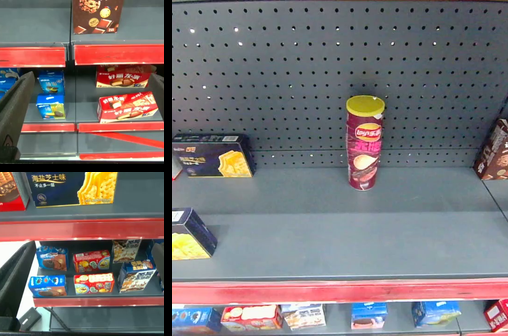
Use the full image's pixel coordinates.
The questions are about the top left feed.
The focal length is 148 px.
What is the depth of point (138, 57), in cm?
32.7
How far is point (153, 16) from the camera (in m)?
0.363
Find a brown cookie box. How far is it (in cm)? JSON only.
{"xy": [97, 16], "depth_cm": 29.6}
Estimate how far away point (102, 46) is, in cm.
31.2
